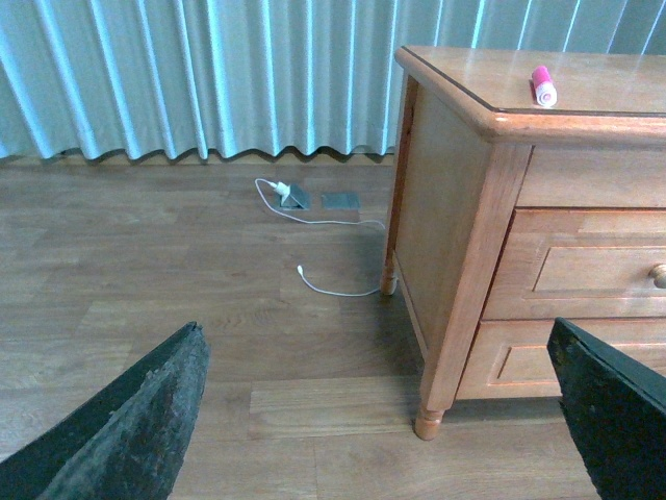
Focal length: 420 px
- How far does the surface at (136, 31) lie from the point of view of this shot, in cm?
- 128.6 centimeters.
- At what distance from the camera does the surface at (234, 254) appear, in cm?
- 107.6 centimeters.
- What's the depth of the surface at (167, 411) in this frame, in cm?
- 8.2 centimeters.
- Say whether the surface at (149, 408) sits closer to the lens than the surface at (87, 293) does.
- Yes.
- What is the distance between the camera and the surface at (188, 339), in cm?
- 9.0 centimeters.
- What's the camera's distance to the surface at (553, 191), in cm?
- 39.6 centimeters.
